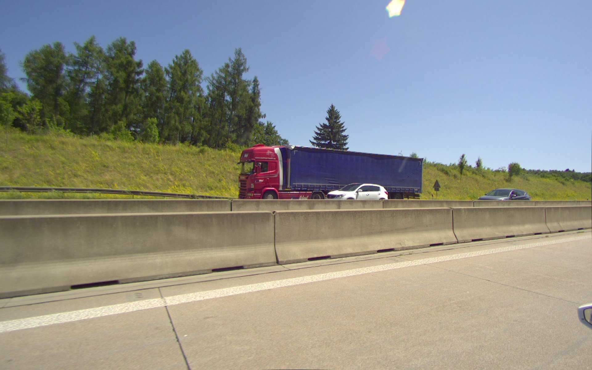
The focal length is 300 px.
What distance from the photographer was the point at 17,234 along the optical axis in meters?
4.16

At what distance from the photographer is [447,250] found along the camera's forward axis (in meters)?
7.72

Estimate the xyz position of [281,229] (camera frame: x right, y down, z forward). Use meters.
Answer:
(-0.34, 0.83, 6.29)

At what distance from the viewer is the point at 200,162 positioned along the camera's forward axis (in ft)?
105

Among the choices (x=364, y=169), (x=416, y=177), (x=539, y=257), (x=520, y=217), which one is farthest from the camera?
(x=416, y=177)

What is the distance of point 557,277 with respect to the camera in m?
5.40

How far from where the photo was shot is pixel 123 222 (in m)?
4.83

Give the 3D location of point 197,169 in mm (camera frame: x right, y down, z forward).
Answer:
(-10156, -1677, 30462)

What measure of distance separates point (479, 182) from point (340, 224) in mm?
59550

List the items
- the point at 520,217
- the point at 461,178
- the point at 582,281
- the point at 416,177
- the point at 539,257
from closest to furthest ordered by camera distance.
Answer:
the point at 582,281, the point at 539,257, the point at 520,217, the point at 416,177, the point at 461,178

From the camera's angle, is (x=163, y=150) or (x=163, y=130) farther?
(x=163, y=130)

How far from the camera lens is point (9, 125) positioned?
28051mm

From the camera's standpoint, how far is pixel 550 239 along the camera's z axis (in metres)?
9.78

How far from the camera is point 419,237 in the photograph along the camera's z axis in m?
8.35

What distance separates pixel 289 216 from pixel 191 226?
1.97m

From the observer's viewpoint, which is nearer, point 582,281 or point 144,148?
point 582,281

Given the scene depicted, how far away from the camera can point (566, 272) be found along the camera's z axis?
5.82m

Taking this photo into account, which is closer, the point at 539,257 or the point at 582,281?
the point at 582,281

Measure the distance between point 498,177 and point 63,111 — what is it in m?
80.5

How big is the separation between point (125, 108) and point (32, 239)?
5090cm

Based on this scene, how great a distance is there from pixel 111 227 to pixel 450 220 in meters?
8.81

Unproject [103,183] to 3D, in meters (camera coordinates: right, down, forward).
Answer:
(-15.73, -0.31, 24.53)

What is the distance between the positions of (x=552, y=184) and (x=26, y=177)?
98.8 meters
